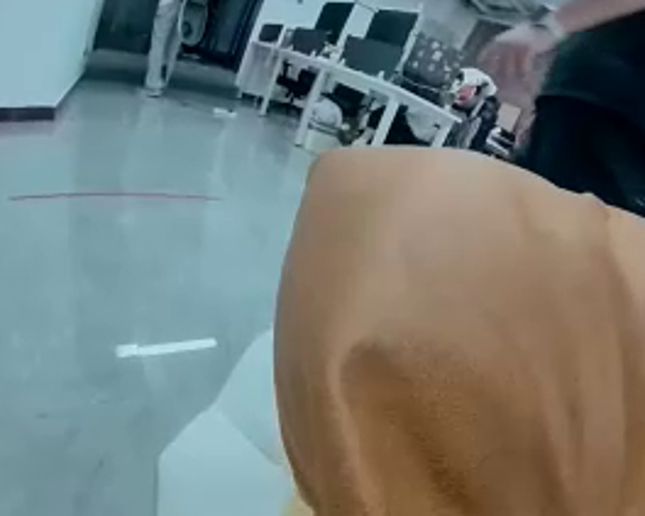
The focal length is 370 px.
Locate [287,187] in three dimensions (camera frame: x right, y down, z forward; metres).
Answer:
(-0.215, -0.422, 2.437)

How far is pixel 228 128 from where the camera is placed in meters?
3.472

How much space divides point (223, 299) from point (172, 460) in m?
0.777

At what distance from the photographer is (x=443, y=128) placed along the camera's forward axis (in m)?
2.781

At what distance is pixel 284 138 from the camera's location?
12.417 ft

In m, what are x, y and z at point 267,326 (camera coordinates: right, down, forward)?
(-0.166, 0.194, 1.146)

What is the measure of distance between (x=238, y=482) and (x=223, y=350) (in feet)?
1.908

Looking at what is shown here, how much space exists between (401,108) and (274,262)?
7.876 feet

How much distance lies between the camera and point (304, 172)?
2886 mm

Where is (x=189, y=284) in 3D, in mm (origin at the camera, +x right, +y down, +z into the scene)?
(-417, 68, 1248)

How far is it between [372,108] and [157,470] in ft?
11.525

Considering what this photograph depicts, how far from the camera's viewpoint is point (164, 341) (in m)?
0.990

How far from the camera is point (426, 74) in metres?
2.597

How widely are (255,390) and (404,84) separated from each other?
2.676 m

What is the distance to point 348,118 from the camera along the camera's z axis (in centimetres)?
356.5

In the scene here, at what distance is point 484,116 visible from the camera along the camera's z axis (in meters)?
3.558

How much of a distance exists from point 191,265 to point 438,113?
2.037 meters

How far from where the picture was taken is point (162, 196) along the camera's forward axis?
1.809 meters
